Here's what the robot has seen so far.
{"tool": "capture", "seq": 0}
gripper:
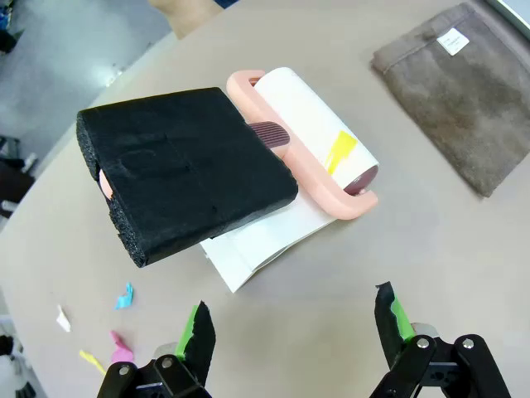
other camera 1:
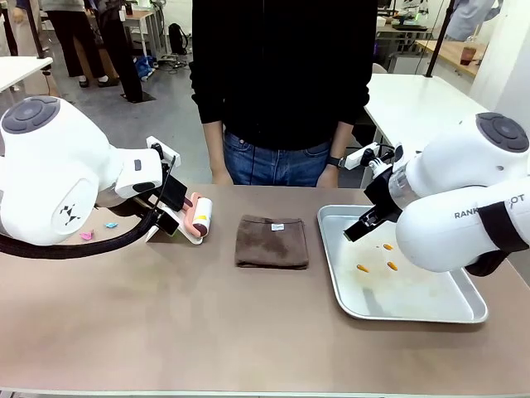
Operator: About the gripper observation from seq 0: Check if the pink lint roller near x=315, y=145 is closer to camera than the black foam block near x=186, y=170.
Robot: no
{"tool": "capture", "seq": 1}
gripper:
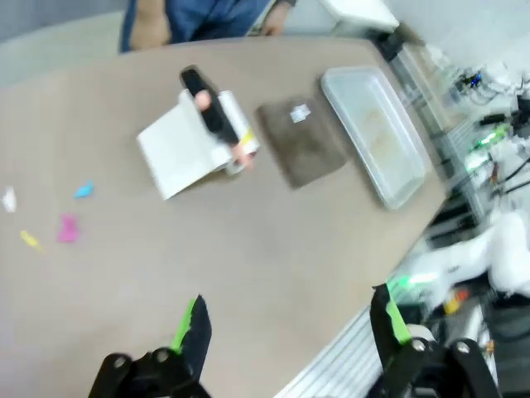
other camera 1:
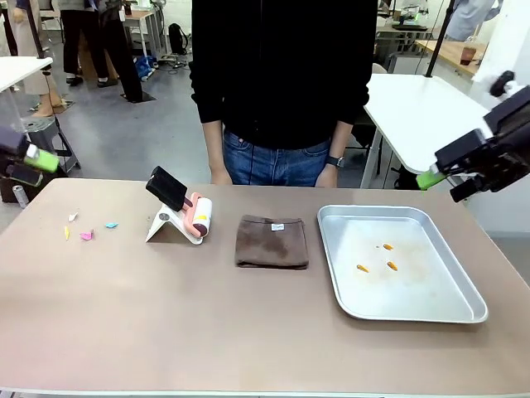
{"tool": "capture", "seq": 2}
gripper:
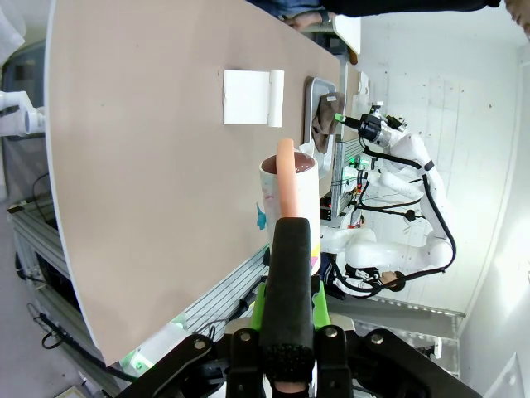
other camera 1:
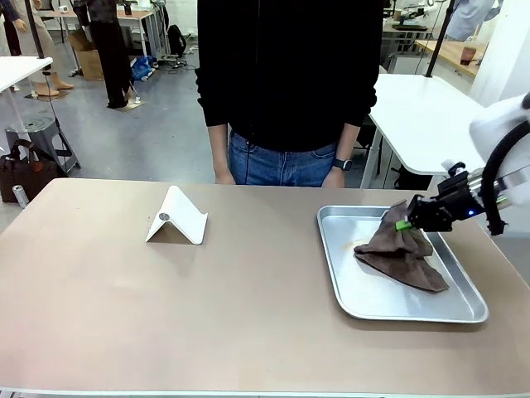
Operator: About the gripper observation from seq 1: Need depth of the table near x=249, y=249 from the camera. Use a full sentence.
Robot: The table near x=249, y=249 has a depth from the camera of 448 mm.
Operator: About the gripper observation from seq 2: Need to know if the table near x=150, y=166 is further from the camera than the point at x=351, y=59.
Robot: no
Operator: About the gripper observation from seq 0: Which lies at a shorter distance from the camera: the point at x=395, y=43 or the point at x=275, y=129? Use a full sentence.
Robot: Between the point at x=395, y=43 and the point at x=275, y=129, the lens is nearest to the point at x=275, y=129.
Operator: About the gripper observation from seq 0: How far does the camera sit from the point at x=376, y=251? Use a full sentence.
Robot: The distance from the camera to the point at x=376, y=251 comes out to 227 mm.
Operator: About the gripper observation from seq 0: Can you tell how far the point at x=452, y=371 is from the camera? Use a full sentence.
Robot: The point at x=452, y=371 is at a depth of 74 mm.
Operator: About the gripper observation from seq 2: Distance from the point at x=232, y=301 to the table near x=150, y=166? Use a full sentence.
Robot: Measured in 3D, the distance from the table near x=150, y=166 to the point at x=232, y=301 is 701 mm.
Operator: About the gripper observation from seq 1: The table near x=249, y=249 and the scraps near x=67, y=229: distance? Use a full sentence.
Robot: The table near x=249, y=249 and the scraps near x=67, y=229 sit about 260 mm from each other.
